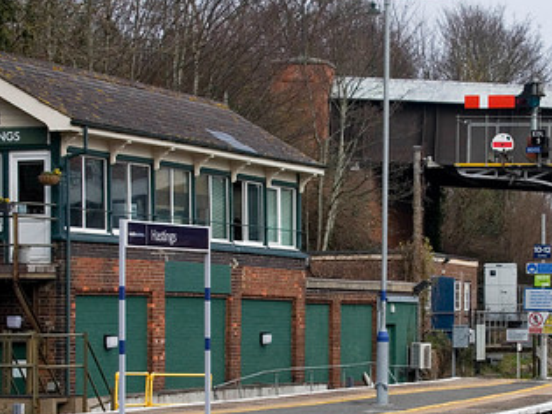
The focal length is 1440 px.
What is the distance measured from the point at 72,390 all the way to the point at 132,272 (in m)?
2.47

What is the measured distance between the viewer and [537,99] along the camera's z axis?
3312 cm

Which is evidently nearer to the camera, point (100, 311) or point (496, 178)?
point (100, 311)

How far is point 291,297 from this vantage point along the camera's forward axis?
96.0ft

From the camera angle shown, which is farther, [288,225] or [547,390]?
[288,225]

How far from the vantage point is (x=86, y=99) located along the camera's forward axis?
2534 cm

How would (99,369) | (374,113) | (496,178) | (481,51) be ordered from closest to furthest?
(99,369)
(496,178)
(374,113)
(481,51)

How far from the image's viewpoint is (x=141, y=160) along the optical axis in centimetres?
2539

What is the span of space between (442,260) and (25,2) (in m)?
13.8

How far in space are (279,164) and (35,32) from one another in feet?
26.1

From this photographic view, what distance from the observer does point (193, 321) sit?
85.8 feet

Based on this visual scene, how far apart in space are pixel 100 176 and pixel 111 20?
13354 mm

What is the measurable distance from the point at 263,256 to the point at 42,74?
578 centimetres

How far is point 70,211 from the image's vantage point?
23.6 meters

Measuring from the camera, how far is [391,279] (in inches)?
1540

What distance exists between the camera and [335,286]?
3213 cm

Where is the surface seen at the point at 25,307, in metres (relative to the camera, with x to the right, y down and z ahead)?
(-3.88, 1.58, 23.06)

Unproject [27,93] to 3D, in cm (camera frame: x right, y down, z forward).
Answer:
(-392, -179, 2361)

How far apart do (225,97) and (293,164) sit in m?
10.4

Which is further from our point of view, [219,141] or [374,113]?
[374,113]

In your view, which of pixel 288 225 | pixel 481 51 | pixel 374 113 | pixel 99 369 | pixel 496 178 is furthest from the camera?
pixel 481 51

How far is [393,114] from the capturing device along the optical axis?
43.5 metres

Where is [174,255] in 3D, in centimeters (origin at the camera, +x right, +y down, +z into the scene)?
(-175, 84, 2550)
